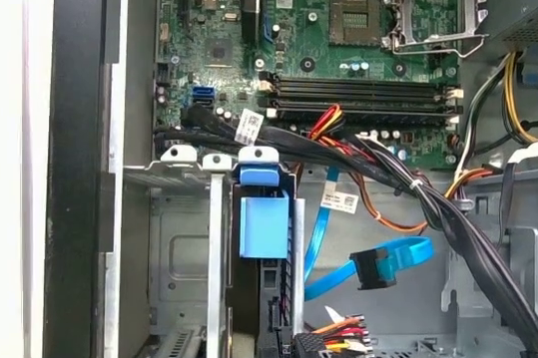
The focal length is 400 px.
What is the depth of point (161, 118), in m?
0.308
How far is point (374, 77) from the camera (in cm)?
31.9
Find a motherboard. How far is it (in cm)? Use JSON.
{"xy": [278, 36], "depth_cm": 31.6}
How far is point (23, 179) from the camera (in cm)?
32.1
